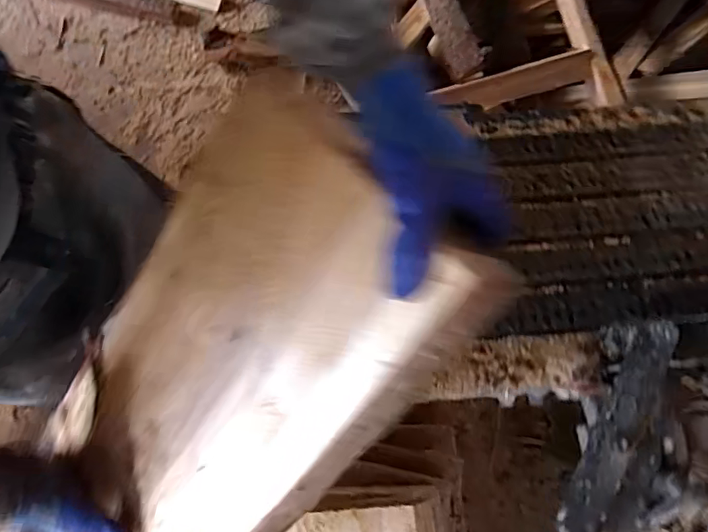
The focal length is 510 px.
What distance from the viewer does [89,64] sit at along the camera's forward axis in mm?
1487

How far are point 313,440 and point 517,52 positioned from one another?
1.552 meters

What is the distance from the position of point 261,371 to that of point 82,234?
329 mm

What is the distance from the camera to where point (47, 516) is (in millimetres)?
488

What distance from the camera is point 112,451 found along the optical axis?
1.782ft

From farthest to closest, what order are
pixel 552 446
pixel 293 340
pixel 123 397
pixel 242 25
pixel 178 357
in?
pixel 242 25 > pixel 552 446 > pixel 123 397 > pixel 178 357 > pixel 293 340

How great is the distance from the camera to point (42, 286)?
1.802 ft

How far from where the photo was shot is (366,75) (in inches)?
12.57

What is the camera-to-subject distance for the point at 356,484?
2.974ft

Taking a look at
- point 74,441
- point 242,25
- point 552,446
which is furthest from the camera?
point 242,25

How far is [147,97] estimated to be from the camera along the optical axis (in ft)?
4.810

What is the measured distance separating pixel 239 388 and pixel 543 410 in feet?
3.698

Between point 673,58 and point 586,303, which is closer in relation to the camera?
point 586,303

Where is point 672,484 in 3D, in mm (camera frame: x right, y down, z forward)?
(252, 173, 465)

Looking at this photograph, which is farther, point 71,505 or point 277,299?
point 71,505

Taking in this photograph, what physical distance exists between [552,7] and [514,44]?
14.7cm

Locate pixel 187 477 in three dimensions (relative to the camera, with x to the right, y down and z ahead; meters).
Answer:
(-0.154, 0.191, 0.474)

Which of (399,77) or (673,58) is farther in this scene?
(673,58)

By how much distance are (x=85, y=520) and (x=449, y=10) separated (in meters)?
1.413

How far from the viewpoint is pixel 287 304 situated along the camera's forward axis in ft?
1.296

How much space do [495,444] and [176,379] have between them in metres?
1.000

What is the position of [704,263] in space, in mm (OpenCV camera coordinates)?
(369, -6, 595)

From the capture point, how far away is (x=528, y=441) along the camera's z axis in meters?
1.351
